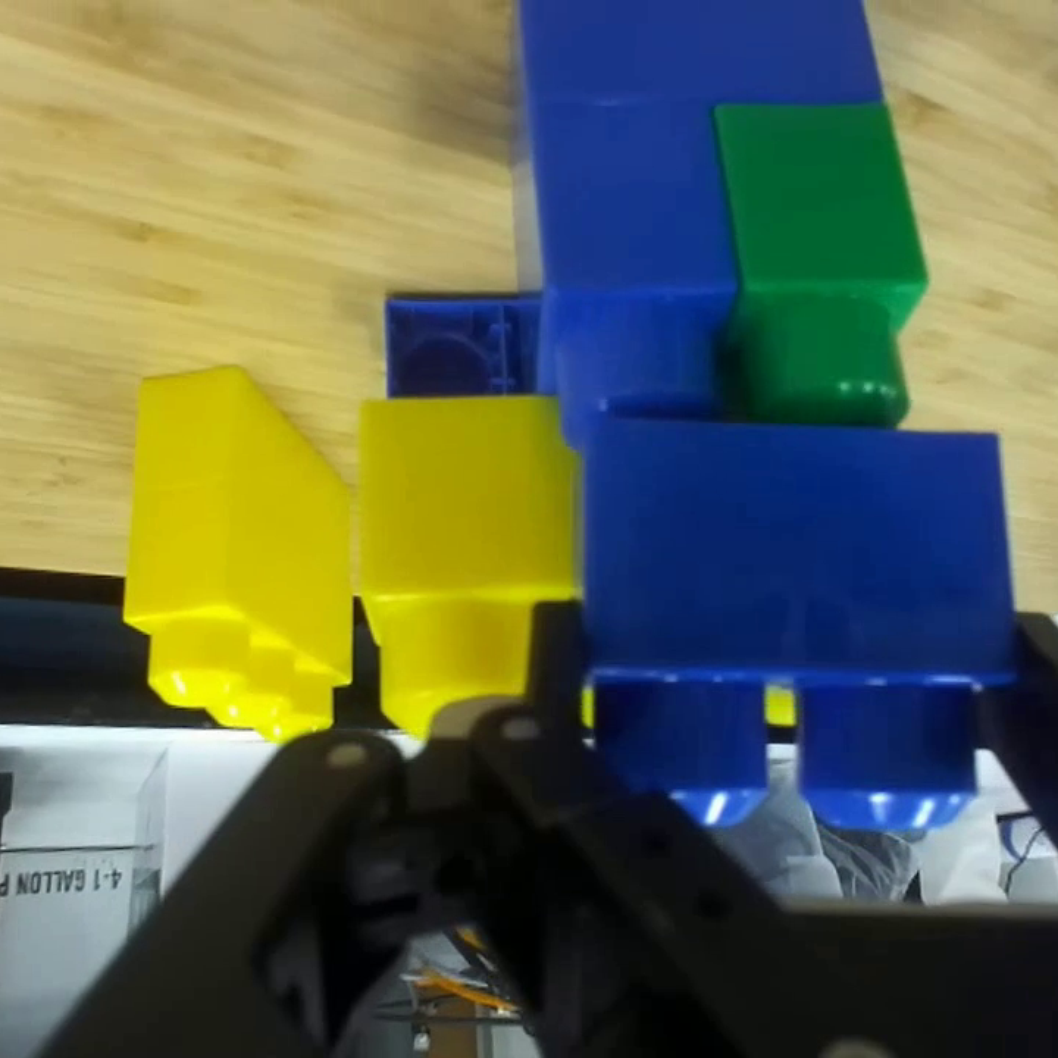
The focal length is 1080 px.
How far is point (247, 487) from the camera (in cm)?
31.8
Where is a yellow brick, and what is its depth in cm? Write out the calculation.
Location: (235, 597)
Endpoints: (238, 369), (238, 725)
Size in pixels = 725 - 369 = 356 px
Actual size ≈ 10.7 cm
Distance = focal length * actual size / size in pixels = 1080 * 10.7 / 356 = 32.5 cm
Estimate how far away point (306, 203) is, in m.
0.256
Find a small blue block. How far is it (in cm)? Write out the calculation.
Location: (614, 53)
Endpoints: (522, 52), (873, 52)
Size in pixels = 873 - 522 = 351 px
Actual size ≈ 6.0 cm
Distance = focal length * actual size / size in pixels = 1080 * 6.0 / 351 = 18.5 cm
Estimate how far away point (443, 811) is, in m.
0.114
